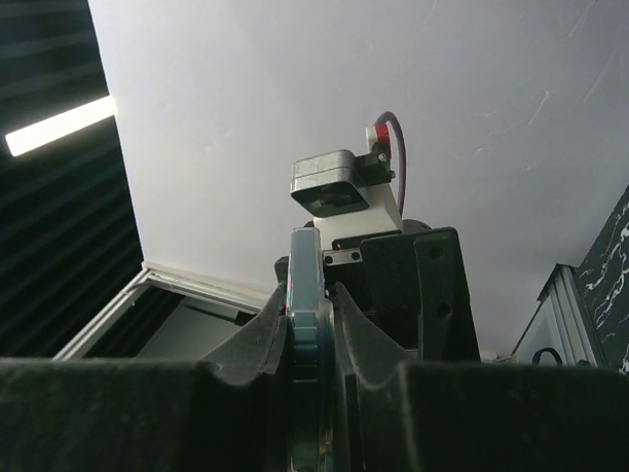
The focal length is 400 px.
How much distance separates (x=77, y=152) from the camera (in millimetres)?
2548

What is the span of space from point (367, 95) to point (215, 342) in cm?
312.6

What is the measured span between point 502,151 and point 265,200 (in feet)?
1.520

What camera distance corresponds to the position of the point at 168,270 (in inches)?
42.18

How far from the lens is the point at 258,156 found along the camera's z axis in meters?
0.806

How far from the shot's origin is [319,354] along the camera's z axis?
0.106 meters

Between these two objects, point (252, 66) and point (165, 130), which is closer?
point (252, 66)

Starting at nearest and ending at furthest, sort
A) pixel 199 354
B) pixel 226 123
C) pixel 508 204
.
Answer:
pixel 508 204
pixel 226 123
pixel 199 354

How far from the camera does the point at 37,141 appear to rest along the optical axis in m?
2.062

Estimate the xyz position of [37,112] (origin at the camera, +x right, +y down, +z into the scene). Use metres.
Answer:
(-1.563, -0.696, 2.257)

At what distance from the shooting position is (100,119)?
2.444 metres

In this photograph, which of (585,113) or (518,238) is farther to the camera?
(518,238)

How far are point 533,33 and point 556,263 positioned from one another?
15.92 inches

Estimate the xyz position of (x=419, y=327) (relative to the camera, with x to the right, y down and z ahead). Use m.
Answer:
(0.061, 0.053, 0.234)

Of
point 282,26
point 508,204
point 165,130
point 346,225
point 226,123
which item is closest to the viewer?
point 346,225

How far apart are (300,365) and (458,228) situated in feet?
2.323

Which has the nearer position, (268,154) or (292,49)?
(292,49)

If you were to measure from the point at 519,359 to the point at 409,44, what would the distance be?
0.662m

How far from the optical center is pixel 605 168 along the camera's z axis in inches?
24.10

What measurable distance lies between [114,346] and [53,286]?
70.0 cm

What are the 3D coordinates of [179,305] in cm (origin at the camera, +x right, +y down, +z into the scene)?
(-123.2, 63.6, 367.2)

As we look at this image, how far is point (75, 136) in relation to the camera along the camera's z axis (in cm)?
251.1

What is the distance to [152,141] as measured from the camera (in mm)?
870
